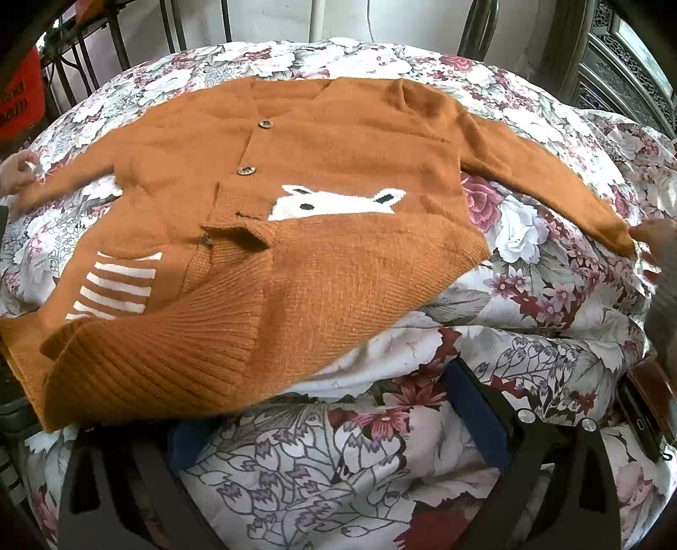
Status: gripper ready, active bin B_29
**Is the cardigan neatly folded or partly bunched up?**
partly bunched up

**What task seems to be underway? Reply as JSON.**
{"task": "spreading out or folding an orange cardigan"}

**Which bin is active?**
The active bin is B_29.

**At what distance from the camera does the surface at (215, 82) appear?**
253mm.

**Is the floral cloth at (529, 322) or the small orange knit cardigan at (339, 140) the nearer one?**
The floral cloth.

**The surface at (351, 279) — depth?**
92mm.

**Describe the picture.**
An orange knit cardigan with a white animal design lies partly bunched up on a floral cloth, with dark gripper jaws in the foreground.

